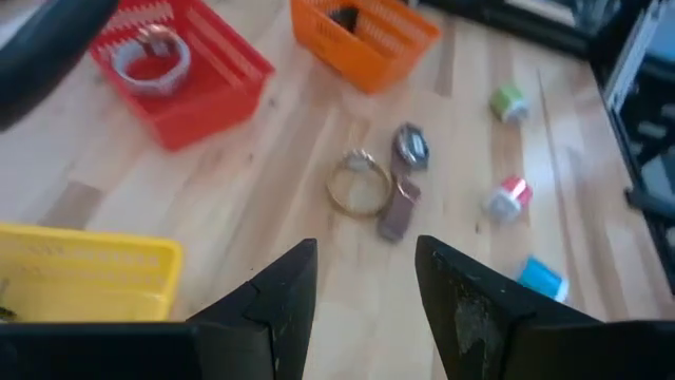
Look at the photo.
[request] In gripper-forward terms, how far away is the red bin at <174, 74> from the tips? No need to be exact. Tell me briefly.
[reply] About 0.23 m along the axis.
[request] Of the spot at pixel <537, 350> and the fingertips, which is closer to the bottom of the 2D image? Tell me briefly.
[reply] The spot at pixel <537, 350> is nearer the bottom of the 2D image than the fingertips.
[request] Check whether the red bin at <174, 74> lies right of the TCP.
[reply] no
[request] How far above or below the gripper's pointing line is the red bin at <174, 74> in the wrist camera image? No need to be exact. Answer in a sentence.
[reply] You need 0.05 m up.
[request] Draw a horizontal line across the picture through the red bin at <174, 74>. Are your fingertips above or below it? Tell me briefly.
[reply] In the picture, the fingertips are below the red bin at <174, 74>.
